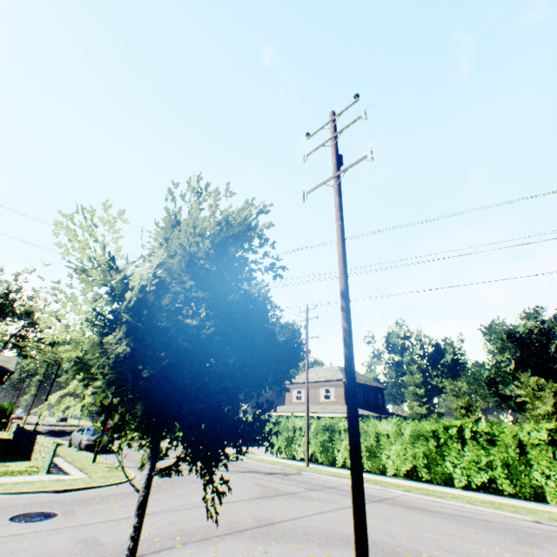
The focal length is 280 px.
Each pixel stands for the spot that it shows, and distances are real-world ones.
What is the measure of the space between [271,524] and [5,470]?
13943mm

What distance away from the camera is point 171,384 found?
3.55 metres

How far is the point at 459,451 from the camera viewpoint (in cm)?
1498

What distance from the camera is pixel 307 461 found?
63.6 feet

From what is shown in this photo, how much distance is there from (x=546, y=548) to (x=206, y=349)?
1082 cm

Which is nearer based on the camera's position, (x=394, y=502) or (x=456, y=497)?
(x=394, y=502)

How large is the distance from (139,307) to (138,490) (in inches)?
111

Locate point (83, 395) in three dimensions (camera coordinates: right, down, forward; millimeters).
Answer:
(-2408, 1449, 3447)

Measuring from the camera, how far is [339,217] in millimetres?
7352

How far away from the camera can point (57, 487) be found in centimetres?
1062

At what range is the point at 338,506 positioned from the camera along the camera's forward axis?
1038 cm

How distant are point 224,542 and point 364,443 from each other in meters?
14.3

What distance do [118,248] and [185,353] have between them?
1.97m

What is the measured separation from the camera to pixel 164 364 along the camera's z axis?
4.68 m

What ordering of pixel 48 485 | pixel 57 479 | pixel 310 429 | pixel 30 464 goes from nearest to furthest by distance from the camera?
pixel 48 485, pixel 57 479, pixel 30 464, pixel 310 429

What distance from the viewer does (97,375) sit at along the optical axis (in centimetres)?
366

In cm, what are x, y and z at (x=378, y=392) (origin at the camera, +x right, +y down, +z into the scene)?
(1438, 1639, 4019)

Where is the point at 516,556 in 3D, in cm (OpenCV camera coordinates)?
(596, 696, 697)

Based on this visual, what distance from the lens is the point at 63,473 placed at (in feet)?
42.7

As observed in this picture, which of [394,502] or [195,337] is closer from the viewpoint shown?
[195,337]

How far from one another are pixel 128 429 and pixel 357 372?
41661mm

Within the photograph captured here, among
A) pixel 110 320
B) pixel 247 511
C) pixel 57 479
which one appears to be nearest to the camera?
pixel 110 320

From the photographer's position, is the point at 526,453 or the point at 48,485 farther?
the point at 526,453
